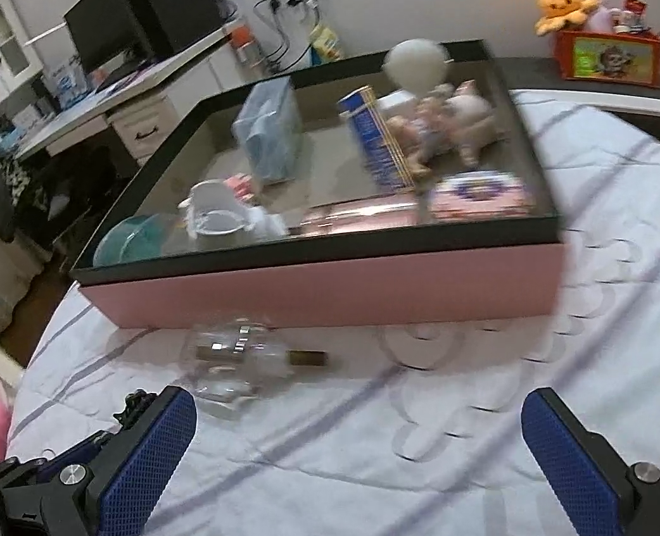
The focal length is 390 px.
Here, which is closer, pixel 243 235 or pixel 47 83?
pixel 243 235

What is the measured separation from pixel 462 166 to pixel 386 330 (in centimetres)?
12.7

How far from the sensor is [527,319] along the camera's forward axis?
0.517 ft

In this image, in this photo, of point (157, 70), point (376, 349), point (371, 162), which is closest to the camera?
point (376, 349)

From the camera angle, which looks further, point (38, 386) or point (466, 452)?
point (38, 386)

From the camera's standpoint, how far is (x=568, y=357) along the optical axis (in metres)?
0.138

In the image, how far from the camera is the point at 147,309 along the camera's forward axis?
0.215 metres

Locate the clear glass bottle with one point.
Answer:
[244,354]

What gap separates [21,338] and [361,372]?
230.6 centimetres

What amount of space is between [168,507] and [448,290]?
16.2cm

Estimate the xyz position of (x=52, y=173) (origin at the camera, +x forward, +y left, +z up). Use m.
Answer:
(1.460, 1.310, 0.450)

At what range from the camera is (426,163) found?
0.819 ft

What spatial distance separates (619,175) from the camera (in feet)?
0.623

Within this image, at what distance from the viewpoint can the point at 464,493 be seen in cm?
11.9

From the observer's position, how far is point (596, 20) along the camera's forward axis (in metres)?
0.707

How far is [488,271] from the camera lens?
14.3cm

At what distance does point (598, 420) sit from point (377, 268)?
0.355ft

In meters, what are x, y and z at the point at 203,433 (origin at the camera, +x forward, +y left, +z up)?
(0.171, 0.062, -0.080)
